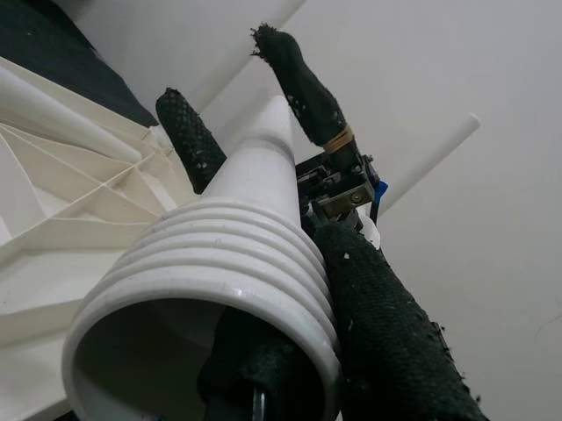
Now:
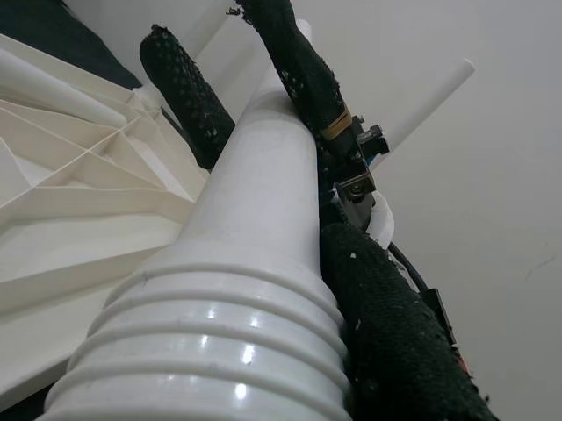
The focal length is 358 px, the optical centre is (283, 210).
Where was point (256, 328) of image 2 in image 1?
moved
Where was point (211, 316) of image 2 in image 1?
moved
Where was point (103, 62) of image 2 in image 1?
[122, 101]
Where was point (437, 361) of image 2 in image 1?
on the gripper
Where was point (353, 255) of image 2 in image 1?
on the gripper
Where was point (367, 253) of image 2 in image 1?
on the gripper
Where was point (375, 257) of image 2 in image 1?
on the gripper
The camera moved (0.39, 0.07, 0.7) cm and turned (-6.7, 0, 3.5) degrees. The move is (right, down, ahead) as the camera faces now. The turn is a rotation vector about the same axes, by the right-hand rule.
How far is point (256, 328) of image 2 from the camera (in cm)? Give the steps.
Match in image 1: it moved, so can't triangulate
Depth by eye ≈ 6.3 cm
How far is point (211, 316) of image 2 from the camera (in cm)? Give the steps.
Match in image 1: it moved, so can't triangulate
Depth by eye ≈ 6.3 cm
